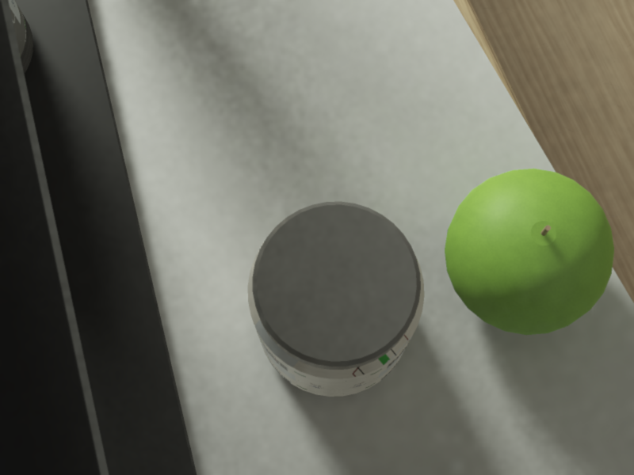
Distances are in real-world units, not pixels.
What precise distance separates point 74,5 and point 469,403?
0.30 meters

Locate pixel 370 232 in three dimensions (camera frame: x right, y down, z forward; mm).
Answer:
(23, -2, 475)

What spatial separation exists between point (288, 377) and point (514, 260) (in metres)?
0.12

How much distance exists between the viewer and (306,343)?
0.46m

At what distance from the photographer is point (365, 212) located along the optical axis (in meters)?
0.48

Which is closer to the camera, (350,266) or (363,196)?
(350,266)

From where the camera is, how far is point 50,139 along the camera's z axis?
58.5 cm

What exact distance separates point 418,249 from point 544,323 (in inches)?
3.50

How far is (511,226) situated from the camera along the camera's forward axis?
1.671ft

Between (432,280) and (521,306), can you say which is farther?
(432,280)

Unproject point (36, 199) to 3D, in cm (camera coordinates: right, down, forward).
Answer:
(-8.2, -1.1, 32.2)

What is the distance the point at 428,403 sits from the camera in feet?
1.85

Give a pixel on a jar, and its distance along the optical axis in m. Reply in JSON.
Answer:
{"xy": [335, 298], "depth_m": 0.468}

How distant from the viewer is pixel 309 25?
613 mm

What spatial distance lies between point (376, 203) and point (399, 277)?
0.12 m

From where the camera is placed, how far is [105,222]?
0.57 metres

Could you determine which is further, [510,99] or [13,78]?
[510,99]

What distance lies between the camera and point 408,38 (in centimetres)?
61.1
